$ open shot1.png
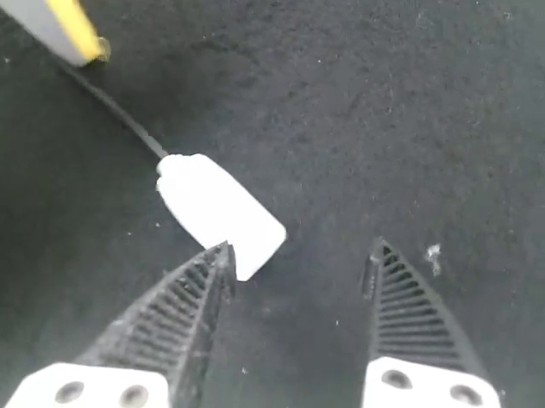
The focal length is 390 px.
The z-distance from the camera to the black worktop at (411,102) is 8.1 in.
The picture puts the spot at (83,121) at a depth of 6.7 in.
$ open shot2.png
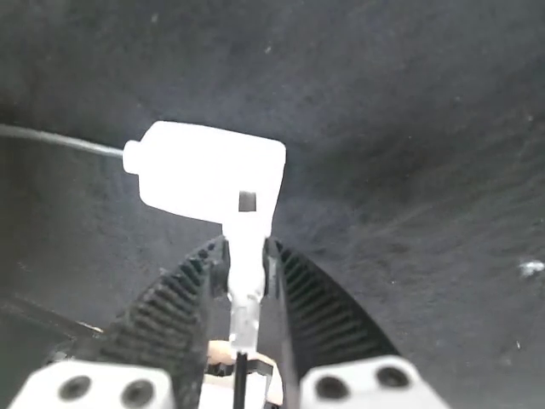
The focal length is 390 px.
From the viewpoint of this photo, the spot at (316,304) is 3.9 in away.
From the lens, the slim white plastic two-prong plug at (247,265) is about 5.0 in away.
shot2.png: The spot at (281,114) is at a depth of 5.2 in.
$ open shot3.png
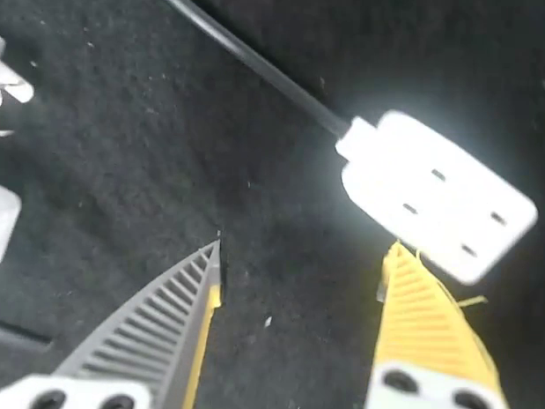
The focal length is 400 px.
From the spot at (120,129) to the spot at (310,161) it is 2.5 in.
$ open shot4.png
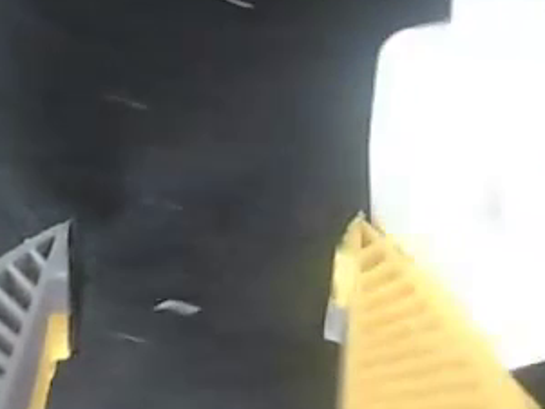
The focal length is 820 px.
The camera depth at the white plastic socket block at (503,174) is 4.7 in.
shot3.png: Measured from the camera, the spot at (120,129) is 5.2 in away.
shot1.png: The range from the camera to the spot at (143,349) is 3.4 in.
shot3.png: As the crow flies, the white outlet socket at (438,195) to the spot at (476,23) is 2.1 in.
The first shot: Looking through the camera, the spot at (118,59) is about 7.0 in away.
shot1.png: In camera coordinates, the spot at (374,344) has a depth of 3.5 in.
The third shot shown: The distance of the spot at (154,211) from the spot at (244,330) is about 2.3 in.
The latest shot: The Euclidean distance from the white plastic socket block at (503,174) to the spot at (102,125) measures 2.3 in.
